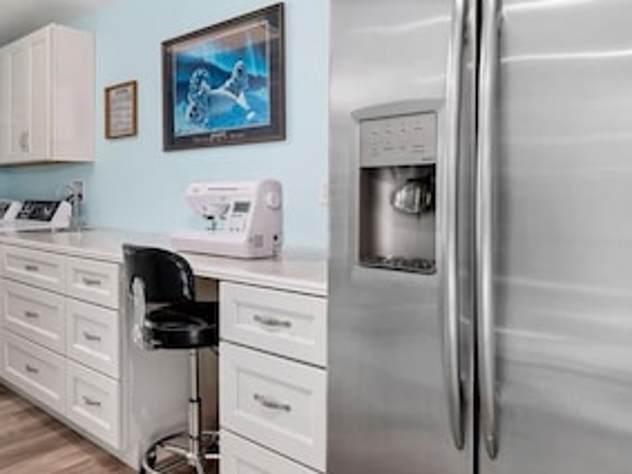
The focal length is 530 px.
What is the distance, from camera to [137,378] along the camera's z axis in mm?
2241

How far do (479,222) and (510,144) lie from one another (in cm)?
17

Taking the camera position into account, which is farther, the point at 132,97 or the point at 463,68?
the point at 132,97

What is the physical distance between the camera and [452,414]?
1.20 meters

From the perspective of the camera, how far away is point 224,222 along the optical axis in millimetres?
2413

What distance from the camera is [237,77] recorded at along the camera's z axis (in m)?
2.63

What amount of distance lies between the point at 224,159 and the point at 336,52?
4.96ft

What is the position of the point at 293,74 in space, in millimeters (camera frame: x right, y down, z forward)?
(-119, -761, 2415)

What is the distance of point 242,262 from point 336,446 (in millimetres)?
842

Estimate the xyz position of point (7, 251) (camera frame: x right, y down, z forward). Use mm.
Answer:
(-1779, 77, 2885)

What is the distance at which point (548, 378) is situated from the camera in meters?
1.09

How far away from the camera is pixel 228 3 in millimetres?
2681

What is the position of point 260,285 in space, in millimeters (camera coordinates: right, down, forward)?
(-189, 143, 1682)

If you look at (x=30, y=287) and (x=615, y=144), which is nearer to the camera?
(x=615, y=144)

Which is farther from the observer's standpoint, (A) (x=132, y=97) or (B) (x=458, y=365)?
(A) (x=132, y=97)

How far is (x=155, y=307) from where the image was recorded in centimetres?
226

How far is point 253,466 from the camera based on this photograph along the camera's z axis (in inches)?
70.2

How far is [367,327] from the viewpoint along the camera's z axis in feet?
4.44

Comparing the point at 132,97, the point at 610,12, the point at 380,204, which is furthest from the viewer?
the point at 132,97

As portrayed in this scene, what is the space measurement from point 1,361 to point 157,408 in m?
1.33

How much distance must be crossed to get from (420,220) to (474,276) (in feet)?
0.87

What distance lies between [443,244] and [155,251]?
108 centimetres

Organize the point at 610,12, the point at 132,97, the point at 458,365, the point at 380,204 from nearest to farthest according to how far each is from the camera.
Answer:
the point at 610,12 → the point at 458,365 → the point at 380,204 → the point at 132,97
